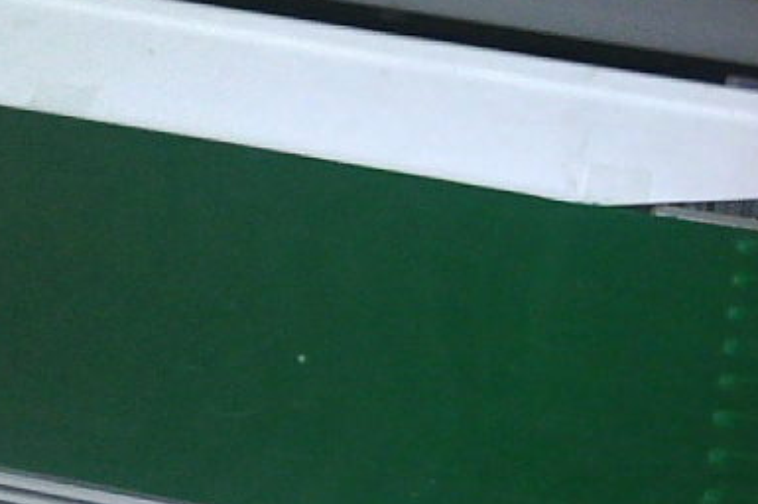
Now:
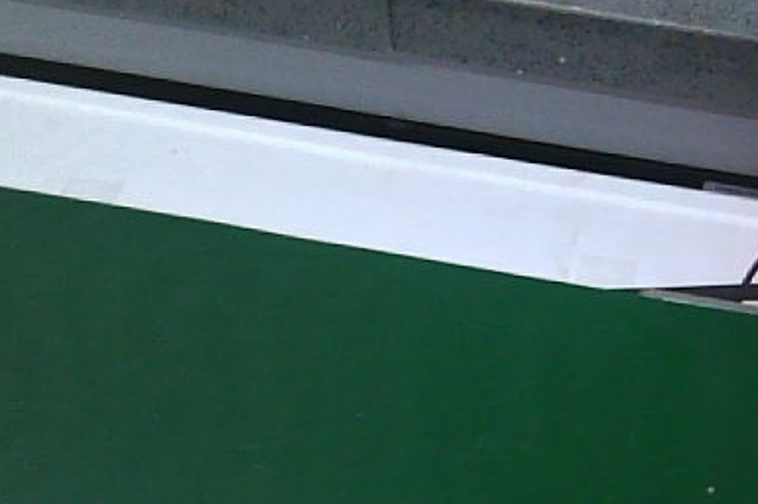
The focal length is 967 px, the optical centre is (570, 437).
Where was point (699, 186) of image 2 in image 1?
[721, 81]
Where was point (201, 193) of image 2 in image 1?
[180, 98]
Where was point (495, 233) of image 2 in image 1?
[497, 139]
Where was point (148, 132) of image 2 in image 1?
[122, 30]
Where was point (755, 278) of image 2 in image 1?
out of view
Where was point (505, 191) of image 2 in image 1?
[508, 91]
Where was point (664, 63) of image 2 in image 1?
out of view
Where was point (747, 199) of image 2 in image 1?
out of view
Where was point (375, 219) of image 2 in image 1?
[367, 125]
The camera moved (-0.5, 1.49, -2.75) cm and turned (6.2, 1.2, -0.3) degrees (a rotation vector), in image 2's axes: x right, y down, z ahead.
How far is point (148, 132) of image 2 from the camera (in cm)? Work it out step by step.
Match in image 1: (122, 30)
Lens distortion: small
With the camera's turn undone = (122, 30) rotated by (-6.2, -1.2, 0.3) degrees = (117, 143)
Parallax in x = 117 - 148 = -31 px
Pixels from centre = 117 - 570 = -453 px
Depth = (focal length * move right - pixels from centre * move ahead) / parallax = (967 * (-0.5) - (-453) * (-2.75)) / (-31) = (-483.5 - 1245.75) / (-31) = -1729.25 / (-31) = 55.8 cm
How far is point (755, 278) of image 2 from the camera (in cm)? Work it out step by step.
Match in image 1: out of view, so can't triangulate
Estimated depth ≈ 48.6 cm
